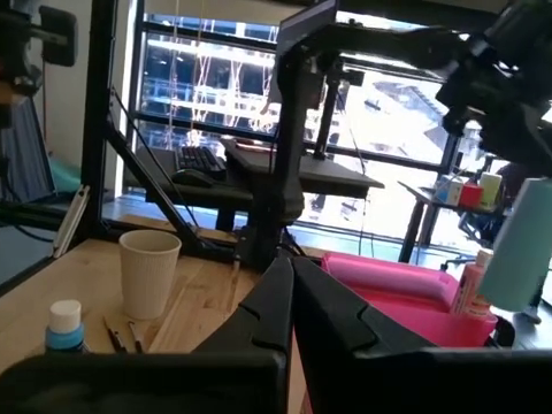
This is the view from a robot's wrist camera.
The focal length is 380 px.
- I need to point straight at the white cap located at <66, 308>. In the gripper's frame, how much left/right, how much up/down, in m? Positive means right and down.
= -0.192, 0.154
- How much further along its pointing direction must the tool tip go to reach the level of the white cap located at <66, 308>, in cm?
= 19.5
